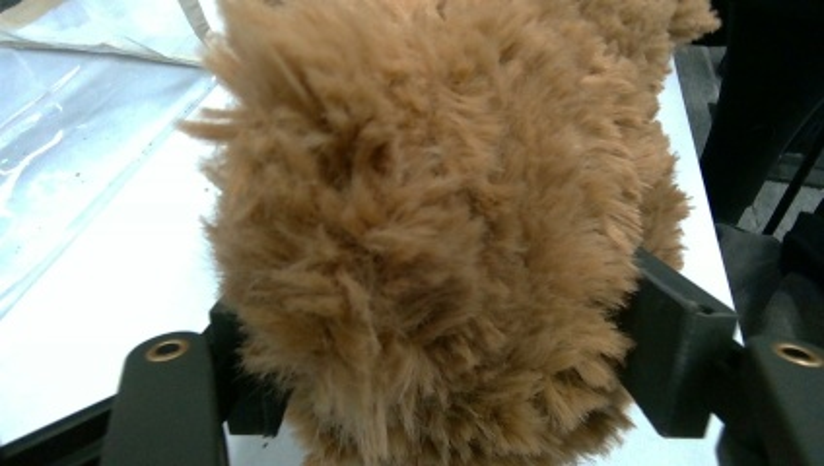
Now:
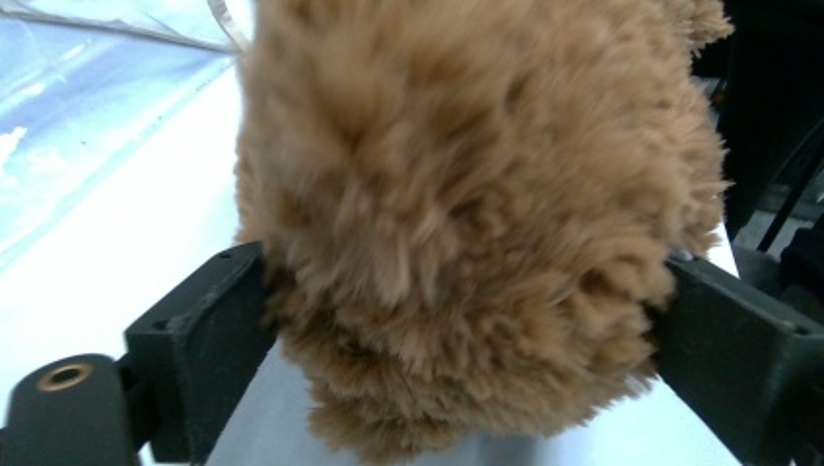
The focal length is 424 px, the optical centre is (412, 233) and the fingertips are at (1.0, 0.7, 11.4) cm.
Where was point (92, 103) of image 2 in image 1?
[86, 131]
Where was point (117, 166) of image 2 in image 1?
[112, 196]
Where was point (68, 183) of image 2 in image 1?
[67, 217]
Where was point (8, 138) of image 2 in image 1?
[10, 174]
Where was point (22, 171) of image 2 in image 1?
[22, 208]
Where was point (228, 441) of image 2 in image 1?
out of view
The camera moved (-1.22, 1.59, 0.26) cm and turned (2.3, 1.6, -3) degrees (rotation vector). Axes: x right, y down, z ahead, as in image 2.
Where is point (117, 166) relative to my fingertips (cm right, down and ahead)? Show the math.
Match in image 1: (112, 196)
Lens distortion: small
Without the rotation = (112, 196) rotated by (-2.3, -1.6, 3) degrees = (97, 196)
Parallax in y = 196 - 166 = 30 px
Pixels from centre = 196 - 233 = -37 px
Depth = (focal length * move down - pixels from centre * move ahead) / parallax = (424 * 1.59 - (-37) * 0.26) / 30 = (674.16 - (-9.62)) / 30 = 683.78 / 30 = 22.8 cm
Right of the camera: about -16.1 cm
Down from the camera: about -3.7 cm
From the fingertips = (right, down, depth) - fingertips = (-16.1, -3.7, 22.8) - (1.0, 0.7, 11.4) = (-17.1, -4.4, 11.4) cm
Is that point where the fingertips would close? no
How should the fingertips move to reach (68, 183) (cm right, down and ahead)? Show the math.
Match in image 1: (67, 217)
Lens distortion: small
Without the rotation = (67, 217) rotated by (-2.3, -1.6, 3) degrees = (48, 215)
Parallax in y = 215 - 183 = 32 px
Pixels from centre = 215 - 233 = -18 px
Depth = (focal length * move down - pixels from centre * move ahead) / parallax = (424 * 1.59 - (-18) * 0.26) / 32 = (674.16 - (-4.68)) / 32 = 678.84 / 32 = 21.2 cm
Right of the camera: about -17.4 cm
Down from the camera: about -2.5 cm
From the fingertips = (right, down, depth) - fingertips = (-17.4, -2.5, 21.2) - (1.0, 0.7, 11.4) = (-18.4, -3.2, 9.8) cm
Is that point where the fingertips would close? no
